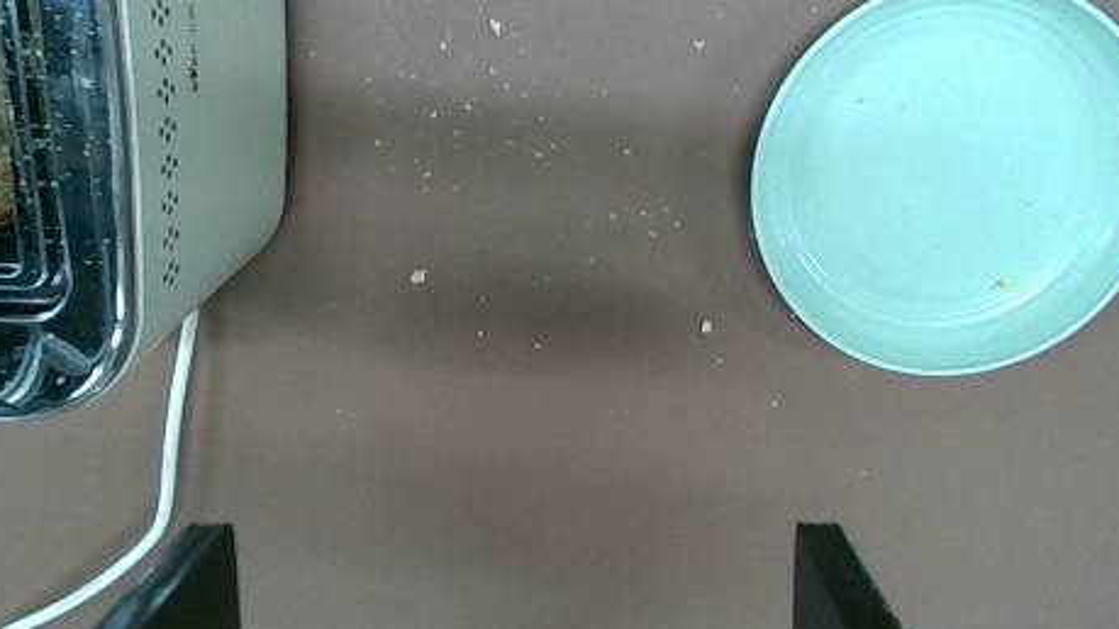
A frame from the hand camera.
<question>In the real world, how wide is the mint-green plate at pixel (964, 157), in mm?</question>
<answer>Approximately 200 millimetres.</answer>
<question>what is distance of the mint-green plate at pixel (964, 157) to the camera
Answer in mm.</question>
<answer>Close to 467 millimetres.</answer>
